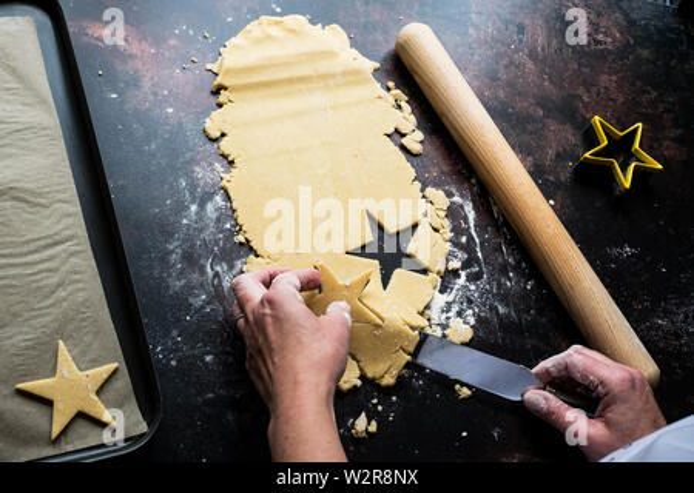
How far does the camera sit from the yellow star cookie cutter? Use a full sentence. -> The distance from the camera to the yellow star cookie cutter is 30.0 inches.
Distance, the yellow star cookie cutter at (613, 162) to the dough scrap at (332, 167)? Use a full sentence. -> Going straight from the yellow star cookie cutter at (613, 162) to the dough scrap at (332, 167) covers 11.4 inches.
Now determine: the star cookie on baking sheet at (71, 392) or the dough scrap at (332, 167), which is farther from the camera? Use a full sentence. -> Out of the star cookie on baking sheet at (71, 392) and the dough scrap at (332, 167), the one further from the camera is the dough scrap.
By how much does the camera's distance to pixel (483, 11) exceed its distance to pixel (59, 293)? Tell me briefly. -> Relative to pixel (59, 293), pixel (483, 11) is further back by 9.8 inches.
